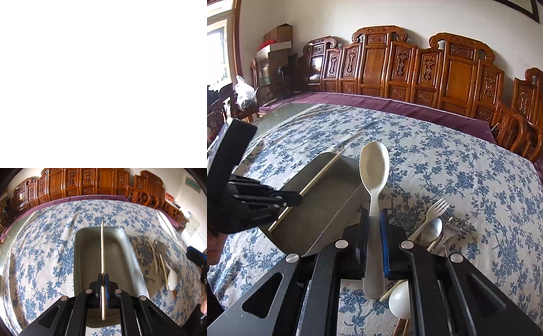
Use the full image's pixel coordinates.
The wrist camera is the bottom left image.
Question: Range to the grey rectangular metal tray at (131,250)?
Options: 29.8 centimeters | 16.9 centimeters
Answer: 16.9 centimeters

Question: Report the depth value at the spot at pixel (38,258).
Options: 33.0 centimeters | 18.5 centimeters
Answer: 18.5 centimeters

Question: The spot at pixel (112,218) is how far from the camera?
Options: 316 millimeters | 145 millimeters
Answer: 316 millimeters

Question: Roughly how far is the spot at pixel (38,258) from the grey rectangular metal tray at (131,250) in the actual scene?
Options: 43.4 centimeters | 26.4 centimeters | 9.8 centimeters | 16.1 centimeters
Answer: 26.4 centimeters

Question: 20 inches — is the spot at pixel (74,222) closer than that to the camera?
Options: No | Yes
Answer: Yes

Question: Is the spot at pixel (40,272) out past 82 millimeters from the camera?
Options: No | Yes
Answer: Yes

